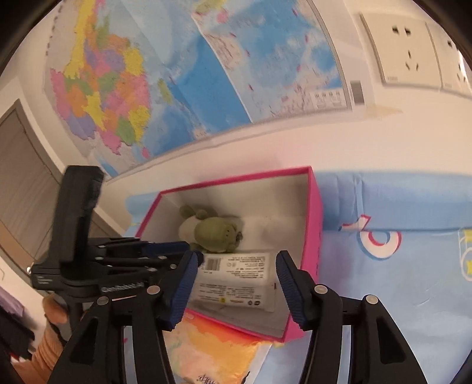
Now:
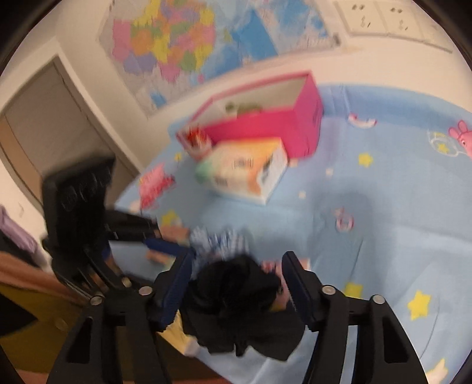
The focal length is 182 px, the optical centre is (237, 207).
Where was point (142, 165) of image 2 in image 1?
[113, 221]
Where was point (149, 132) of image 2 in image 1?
[110, 196]
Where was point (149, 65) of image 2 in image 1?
[89, 129]
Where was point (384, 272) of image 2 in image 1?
out of view
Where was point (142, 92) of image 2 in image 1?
[92, 157]
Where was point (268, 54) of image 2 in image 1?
[232, 120]
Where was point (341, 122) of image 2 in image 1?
[352, 248]
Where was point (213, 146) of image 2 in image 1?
hidden
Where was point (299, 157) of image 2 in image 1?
hidden
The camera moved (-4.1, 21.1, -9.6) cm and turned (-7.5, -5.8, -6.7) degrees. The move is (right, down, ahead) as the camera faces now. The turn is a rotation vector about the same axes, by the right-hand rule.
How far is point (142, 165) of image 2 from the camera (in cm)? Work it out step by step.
In image 1: (113, 221)
Lens distortion: too large to triangulate
Depth by eye ≈ 147.8 cm
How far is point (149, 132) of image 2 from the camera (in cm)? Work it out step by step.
In image 1: (110, 196)
Lens distortion: too large to triangulate
Depth by eye ≈ 92.2 cm
